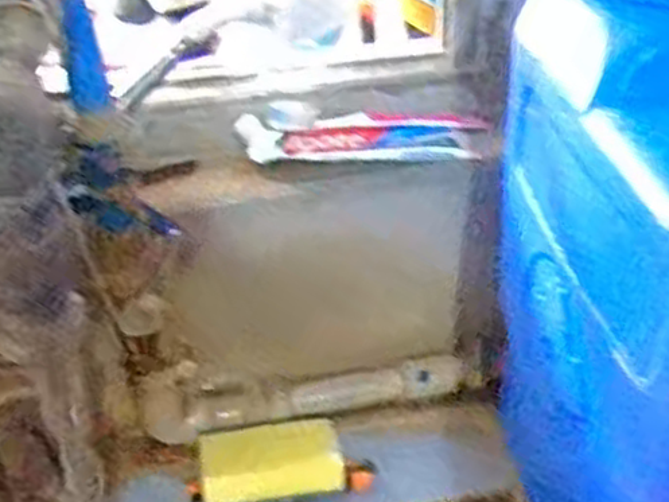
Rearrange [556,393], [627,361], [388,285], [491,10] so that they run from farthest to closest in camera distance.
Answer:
[388,285]
[491,10]
[556,393]
[627,361]

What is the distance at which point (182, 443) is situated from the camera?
30.84 inches

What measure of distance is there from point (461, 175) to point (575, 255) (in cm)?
21.8

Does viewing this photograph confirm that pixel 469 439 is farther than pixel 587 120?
Yes

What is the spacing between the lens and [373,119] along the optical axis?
2.414 feet

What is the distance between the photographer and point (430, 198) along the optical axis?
0.75 metres

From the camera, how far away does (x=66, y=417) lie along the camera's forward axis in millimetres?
743

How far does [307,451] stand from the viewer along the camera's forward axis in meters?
0.73

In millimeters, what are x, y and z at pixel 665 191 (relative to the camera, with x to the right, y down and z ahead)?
(155, -28, 443)

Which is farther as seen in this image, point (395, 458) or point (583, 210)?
point (395, 458)

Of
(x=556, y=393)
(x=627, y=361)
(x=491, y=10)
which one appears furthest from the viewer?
(x=491, y=10)

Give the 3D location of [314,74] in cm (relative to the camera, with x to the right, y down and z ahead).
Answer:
(-1.5, -13.1, 72.2)

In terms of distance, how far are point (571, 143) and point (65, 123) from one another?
30.2cm

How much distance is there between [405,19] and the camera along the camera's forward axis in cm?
88.0

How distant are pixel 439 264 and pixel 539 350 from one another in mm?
194

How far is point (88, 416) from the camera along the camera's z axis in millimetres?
756

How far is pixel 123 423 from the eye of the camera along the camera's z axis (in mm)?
772

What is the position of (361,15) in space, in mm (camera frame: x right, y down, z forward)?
(26, -224, 919)

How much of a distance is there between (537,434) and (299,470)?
0.18 m

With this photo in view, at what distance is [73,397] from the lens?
737 millimetres

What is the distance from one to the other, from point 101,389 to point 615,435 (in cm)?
39.8

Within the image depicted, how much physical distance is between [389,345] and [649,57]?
38.1cm

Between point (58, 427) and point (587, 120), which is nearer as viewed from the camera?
point (587, 120)
